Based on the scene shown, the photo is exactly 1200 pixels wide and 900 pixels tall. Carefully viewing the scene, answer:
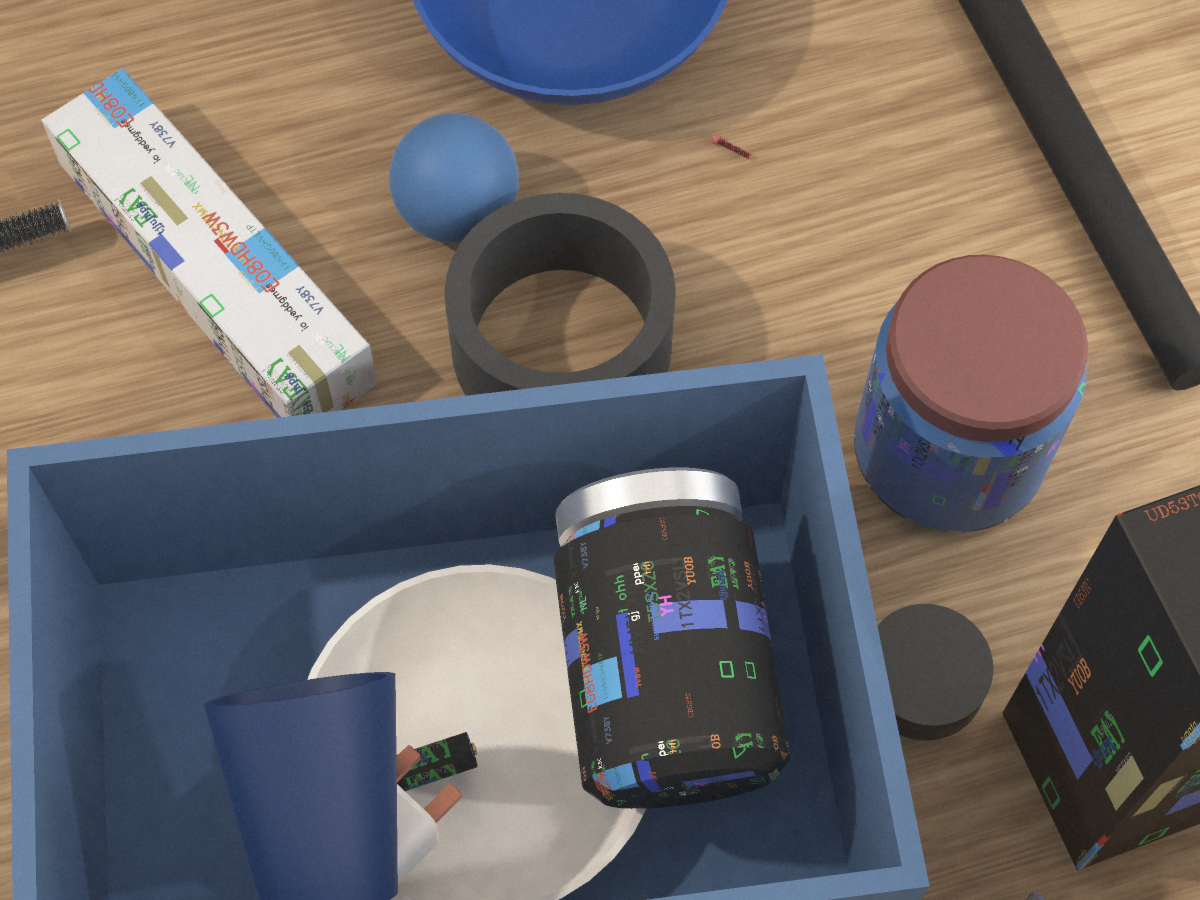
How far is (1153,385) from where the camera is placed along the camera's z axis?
901 mm

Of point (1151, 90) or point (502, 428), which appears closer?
point (502, 428)

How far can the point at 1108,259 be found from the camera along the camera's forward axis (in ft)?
2.983

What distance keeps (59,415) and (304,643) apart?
0.502ft

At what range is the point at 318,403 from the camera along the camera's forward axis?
87.5 cm

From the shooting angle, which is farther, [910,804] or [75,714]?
[75,714]

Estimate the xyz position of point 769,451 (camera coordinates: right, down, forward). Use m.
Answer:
(0.067, 0.001, 0.825)

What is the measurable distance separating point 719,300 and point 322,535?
20.8cm

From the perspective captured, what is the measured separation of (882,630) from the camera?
2.728 feet

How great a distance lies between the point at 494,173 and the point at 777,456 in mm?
178

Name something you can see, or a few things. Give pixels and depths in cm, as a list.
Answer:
- jar [667,641]: 73.2 cm
- cup [314,784]: 69.6 cm

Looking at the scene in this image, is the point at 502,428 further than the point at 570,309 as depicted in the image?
No

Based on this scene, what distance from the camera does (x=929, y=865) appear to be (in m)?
0.812

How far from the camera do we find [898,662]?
82.6 cm

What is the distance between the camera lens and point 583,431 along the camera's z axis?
0.786m

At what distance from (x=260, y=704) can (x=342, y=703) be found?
27 millimetres

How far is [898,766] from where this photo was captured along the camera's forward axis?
70.5 cm

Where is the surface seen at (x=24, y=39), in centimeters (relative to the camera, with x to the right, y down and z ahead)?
(-27.0, -19.2, 97.6)
